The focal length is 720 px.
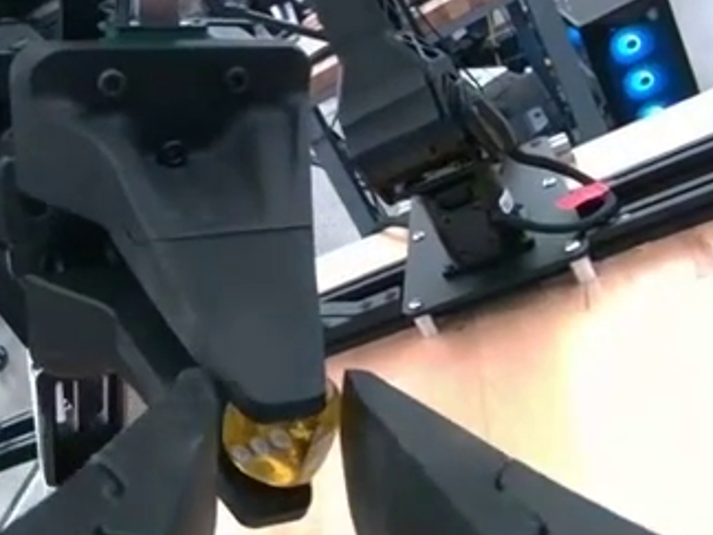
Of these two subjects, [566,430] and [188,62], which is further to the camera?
[566,430]

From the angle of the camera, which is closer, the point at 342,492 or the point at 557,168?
the point at 342,492

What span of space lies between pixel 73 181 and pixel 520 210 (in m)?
0.42

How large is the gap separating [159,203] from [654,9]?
2340 mm

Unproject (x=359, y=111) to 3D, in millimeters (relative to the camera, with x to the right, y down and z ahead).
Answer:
(0, -98, 459)

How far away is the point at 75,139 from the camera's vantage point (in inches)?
4.85

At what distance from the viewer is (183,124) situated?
129 millimetres

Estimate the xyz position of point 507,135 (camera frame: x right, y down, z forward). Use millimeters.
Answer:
(93, -84, 485)

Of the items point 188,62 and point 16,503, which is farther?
point 16,503

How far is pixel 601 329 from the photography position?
17.38 inches

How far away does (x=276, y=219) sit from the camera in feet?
0.40

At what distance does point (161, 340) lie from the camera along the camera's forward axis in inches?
5.23

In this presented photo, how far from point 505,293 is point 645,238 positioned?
90 mm

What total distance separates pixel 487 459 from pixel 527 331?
402mm

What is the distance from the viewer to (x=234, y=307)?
0.11 metres

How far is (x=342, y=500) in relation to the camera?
0.41 m

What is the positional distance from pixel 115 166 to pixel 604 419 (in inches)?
12.56

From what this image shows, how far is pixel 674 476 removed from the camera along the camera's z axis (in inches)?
13.17

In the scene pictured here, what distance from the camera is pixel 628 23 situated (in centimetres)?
219.0

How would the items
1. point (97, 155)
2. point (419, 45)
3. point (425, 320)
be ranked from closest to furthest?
point (97, 155) < point (419, 45) < point (425, 320)

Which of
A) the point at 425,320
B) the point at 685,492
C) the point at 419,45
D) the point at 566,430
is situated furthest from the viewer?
the point at 425,320

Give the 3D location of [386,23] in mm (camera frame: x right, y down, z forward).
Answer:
(16, -147, 444)

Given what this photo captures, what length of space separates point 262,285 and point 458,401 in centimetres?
34.6
